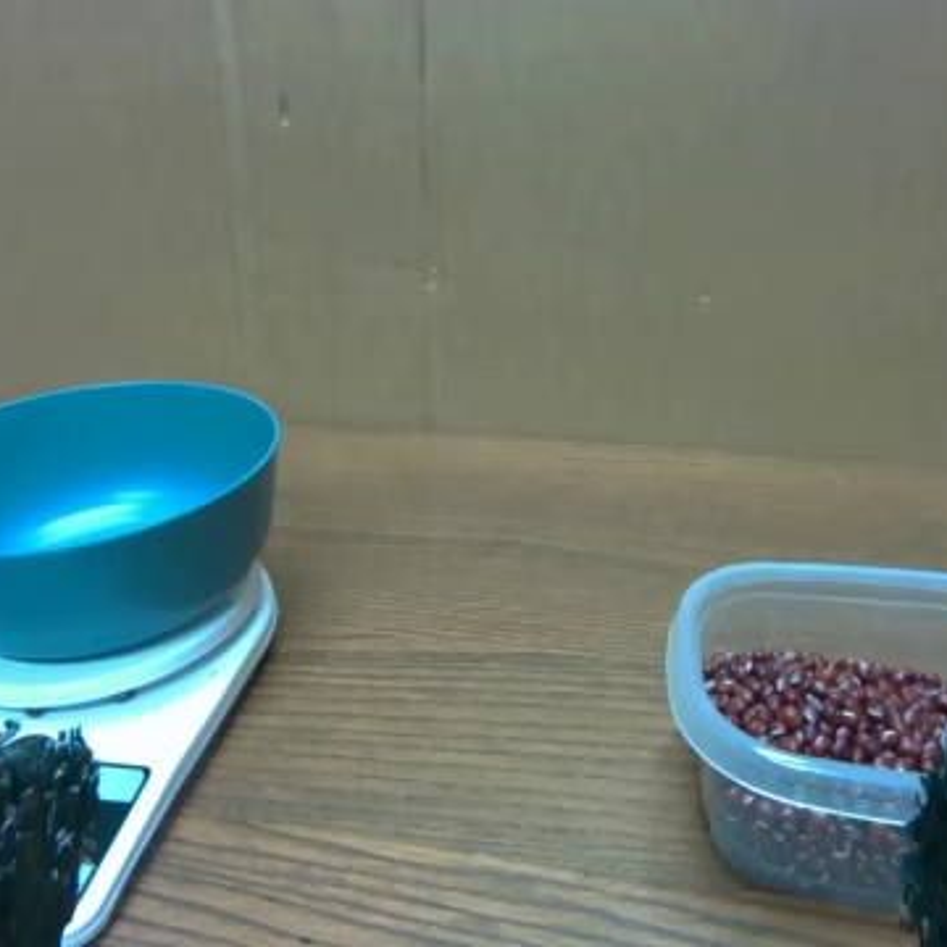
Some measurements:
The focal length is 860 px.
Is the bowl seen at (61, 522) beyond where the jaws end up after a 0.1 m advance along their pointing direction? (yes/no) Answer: Yes
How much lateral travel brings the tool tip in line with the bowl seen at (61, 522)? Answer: 22.7 cm to the left, roughly.
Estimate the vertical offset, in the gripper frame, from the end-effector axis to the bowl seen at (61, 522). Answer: You'd move 12.8 cm down.
